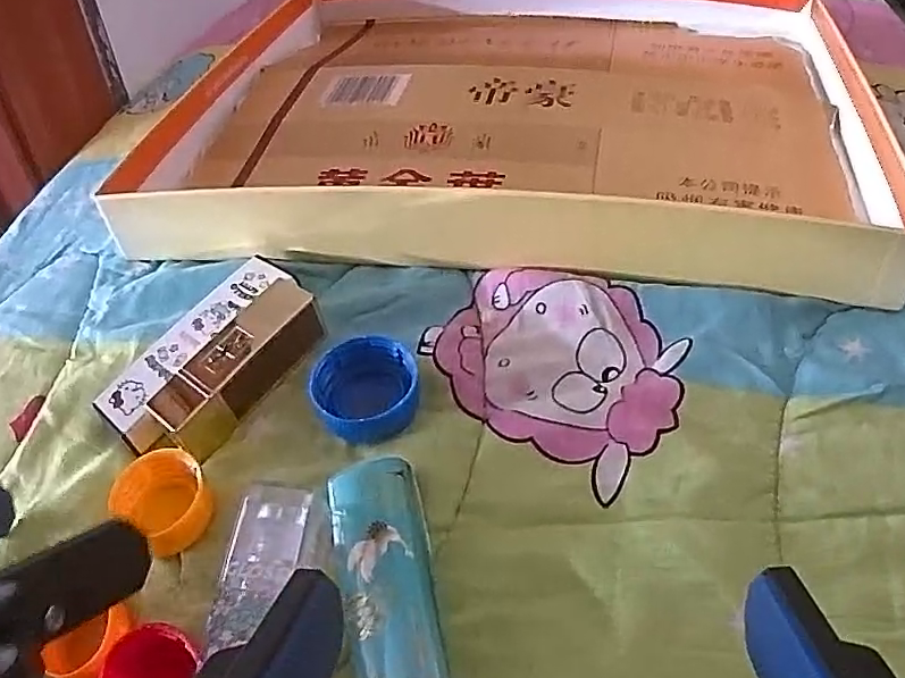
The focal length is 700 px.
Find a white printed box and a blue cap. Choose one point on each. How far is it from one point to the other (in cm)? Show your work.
White printed box: at (181, 352), depth ≈ 19.9 cm
Blue cap: at (365, 388), depth ≈ 19.6 cm
Difference across the image ≈ 6.5 cm
Depth difference = 19.9 − 19.6 = 0.3 cm
Straight-line distance = √(difference across the image² + depth difference²) = √(6.5² + 0.3²) = 6.5 cm
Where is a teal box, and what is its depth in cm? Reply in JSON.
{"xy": [396, 613], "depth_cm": 14.7}
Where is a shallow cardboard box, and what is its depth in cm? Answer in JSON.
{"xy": [510, 250], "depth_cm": 22.0}
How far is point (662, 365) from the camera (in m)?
0.202
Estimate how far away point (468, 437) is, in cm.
18.9
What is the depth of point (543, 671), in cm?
14.8
